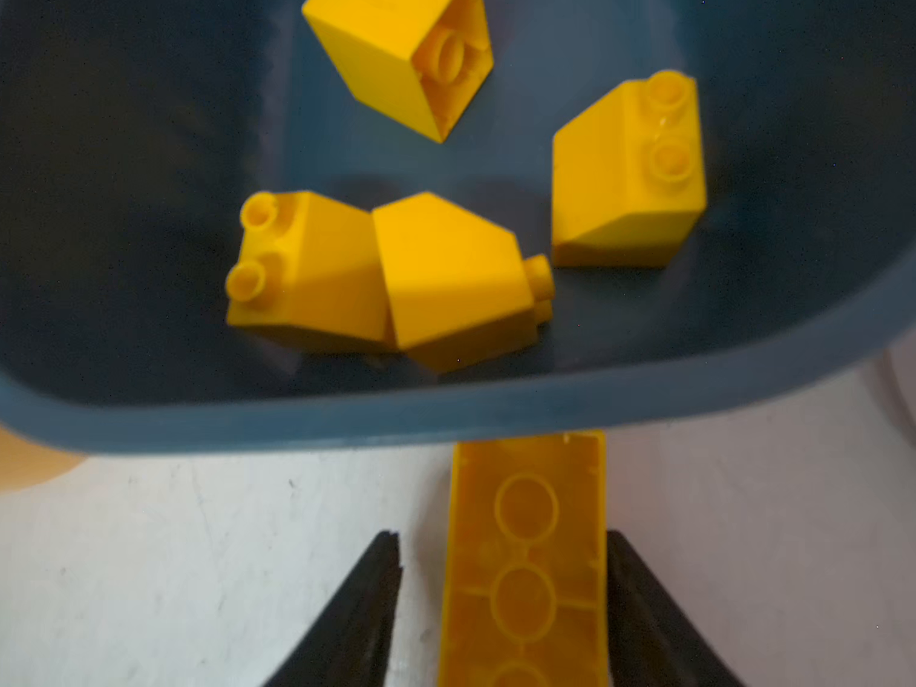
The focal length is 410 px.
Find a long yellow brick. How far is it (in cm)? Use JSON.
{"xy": [524, 564], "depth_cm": 7.9}
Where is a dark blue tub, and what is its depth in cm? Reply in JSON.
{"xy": [500, 420], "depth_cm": 4.6}
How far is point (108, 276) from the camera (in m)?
0.084
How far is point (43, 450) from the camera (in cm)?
10.0
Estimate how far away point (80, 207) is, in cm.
8.4
